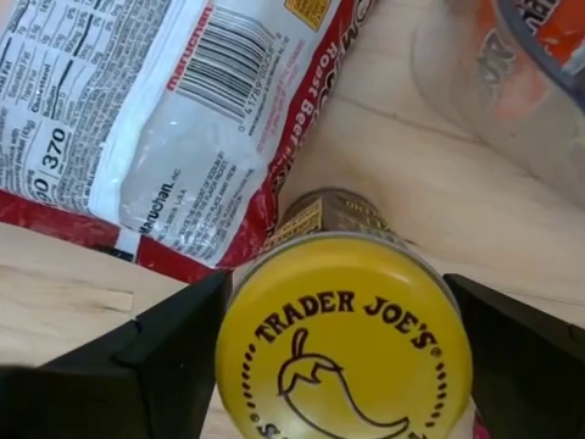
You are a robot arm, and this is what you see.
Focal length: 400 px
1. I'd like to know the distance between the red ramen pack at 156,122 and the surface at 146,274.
approximately 96 mm
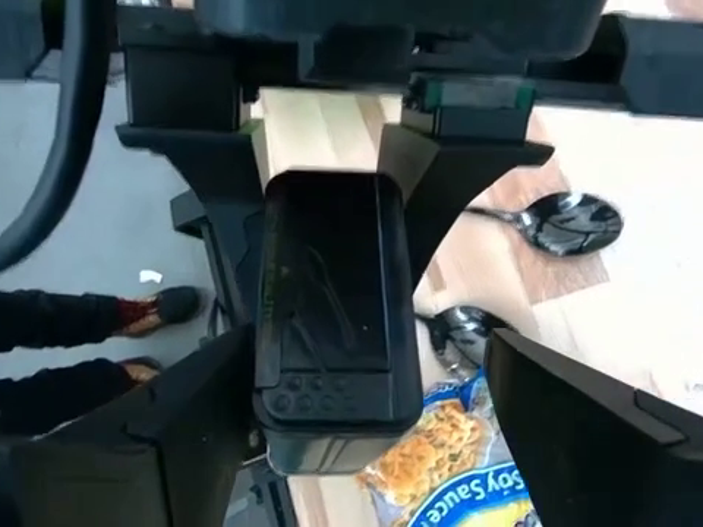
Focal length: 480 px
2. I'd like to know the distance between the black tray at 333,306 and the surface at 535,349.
approximately 39 mm
